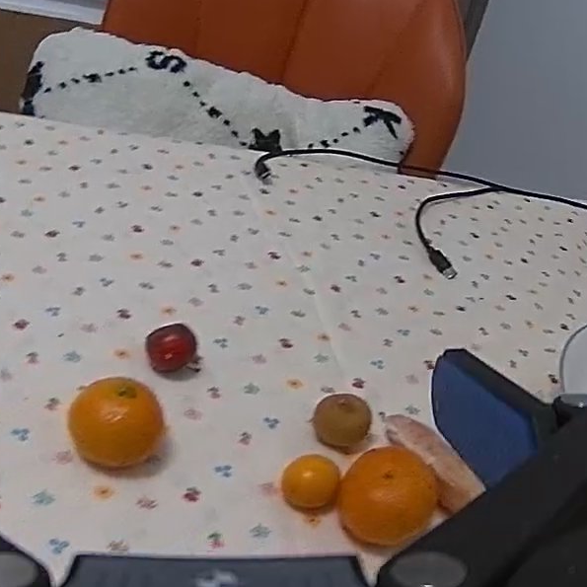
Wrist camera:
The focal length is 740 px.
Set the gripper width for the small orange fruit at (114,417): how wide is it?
3.9 centimeters
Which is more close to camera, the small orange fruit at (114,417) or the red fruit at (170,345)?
The small orange fruit
